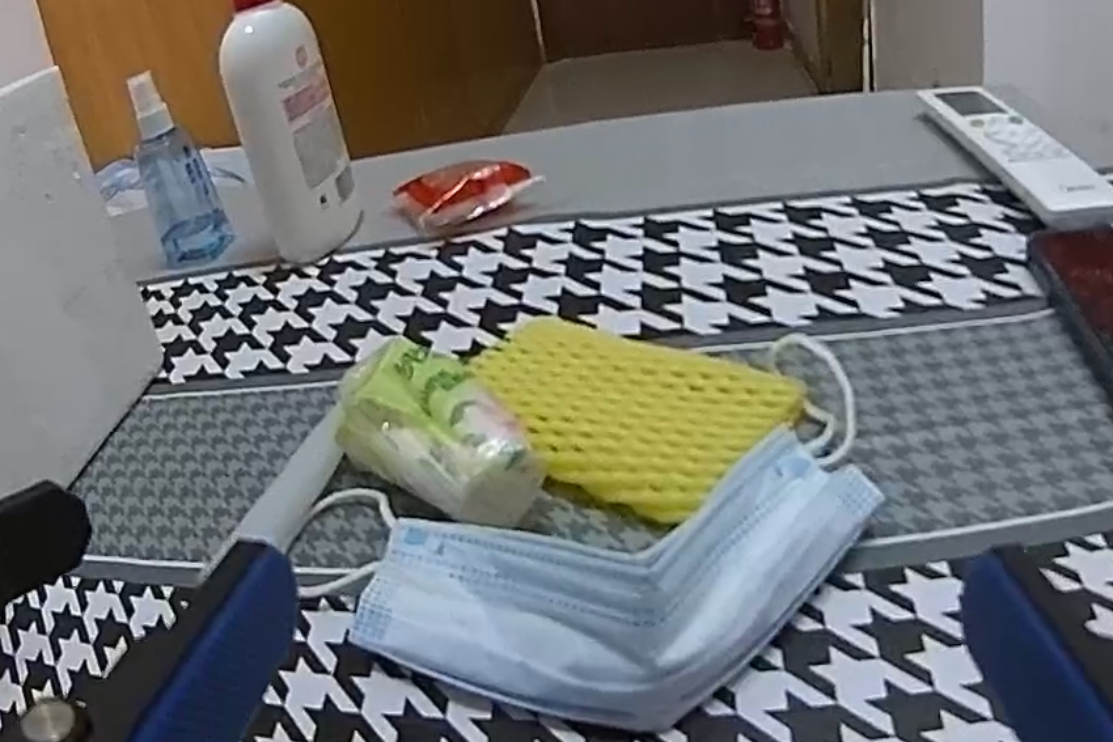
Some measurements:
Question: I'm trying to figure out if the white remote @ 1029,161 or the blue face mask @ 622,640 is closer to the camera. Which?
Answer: the blue face mask

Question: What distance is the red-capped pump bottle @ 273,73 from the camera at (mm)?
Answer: 383 mm

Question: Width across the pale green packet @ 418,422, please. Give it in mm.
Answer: 41 mm

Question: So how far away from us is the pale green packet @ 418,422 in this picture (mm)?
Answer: 238 mm

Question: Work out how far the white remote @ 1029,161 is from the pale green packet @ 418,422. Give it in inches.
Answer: 12.7 in

